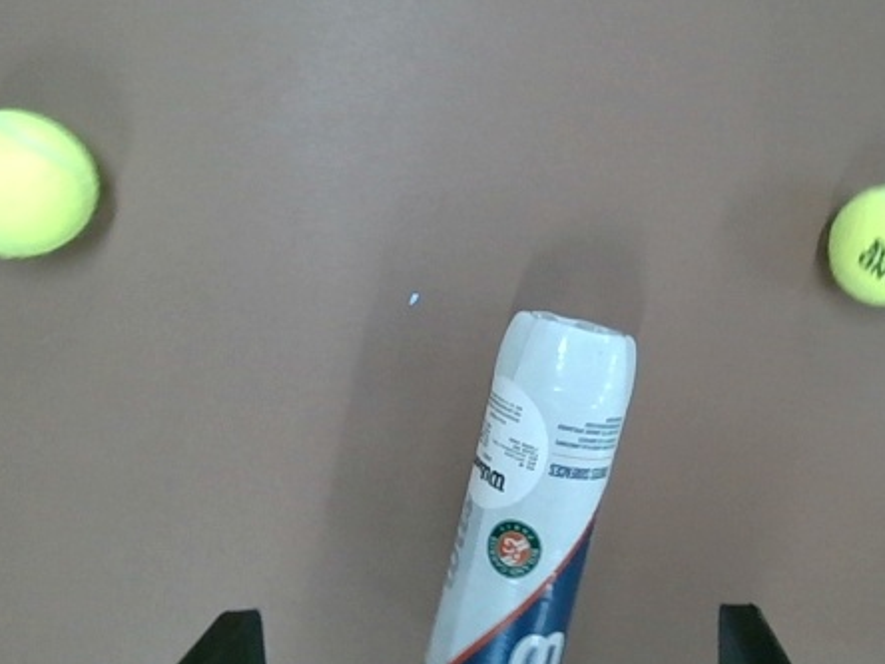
the can at 535,515 offset from gripper (L/R)	Right 0.9 centimeters
the can at 535,515 camera depth	39.6 centimeters
